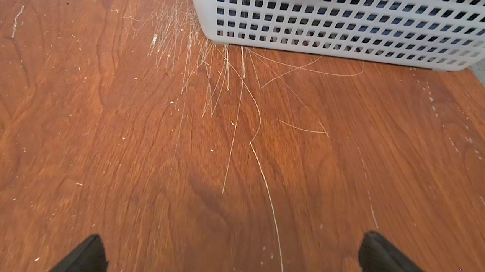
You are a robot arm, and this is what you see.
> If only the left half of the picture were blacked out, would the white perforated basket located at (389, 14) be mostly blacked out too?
no
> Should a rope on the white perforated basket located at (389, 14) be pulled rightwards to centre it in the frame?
no
